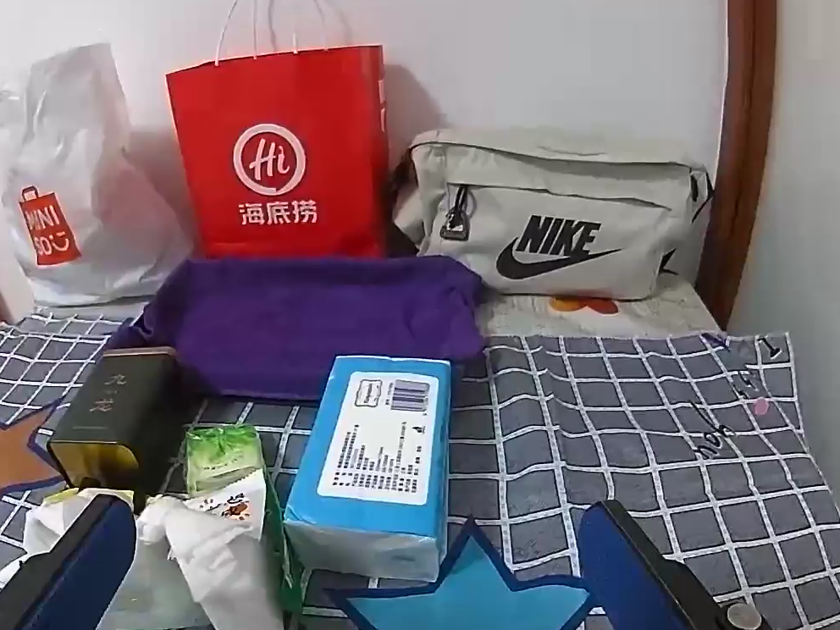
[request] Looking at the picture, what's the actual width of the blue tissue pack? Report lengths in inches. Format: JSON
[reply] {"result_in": 3.5}
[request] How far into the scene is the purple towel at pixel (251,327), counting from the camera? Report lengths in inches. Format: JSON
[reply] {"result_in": 21.6}
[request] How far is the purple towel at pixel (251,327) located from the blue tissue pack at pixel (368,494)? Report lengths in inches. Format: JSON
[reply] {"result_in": 11.9}
